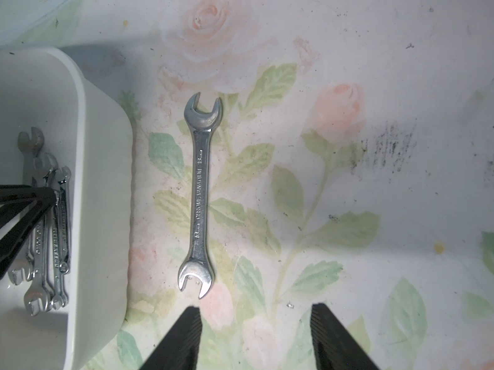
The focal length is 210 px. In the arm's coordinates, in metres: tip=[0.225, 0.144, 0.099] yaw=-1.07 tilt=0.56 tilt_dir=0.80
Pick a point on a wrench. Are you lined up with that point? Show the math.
Wrench: pixel (202, 122)
Going straight down, the gripper lands at: (268, 261)
Offset right in the picture ≈ -0.061 m
Offset up in the picture ≈ 0.118 m
Picture right, in the arm's axes = (cos(yaw), sin(yaw)) = (cos(-1.07), sin(-1.07)) = (0.480, -0.877)
Picture up, in the arm's axes = (-sin(yaw), cos(yaw)) = (0.877, 0.480)
Move = offset right × picture right + offset up × picture up = -0.061 × (0.480, -0.877) + 0.118 × (0.877, 0.480) = (0.074, 0.110) m
New position = tip + move = (0.225, 0.144) + (0.074, 0.110) = (0.299, 0.254) m
Length of the move = √(0.074² + 0.110²) = 0.133 m
Lined up (within 0.02 m)? 0.133 ≥ 0.02, so no
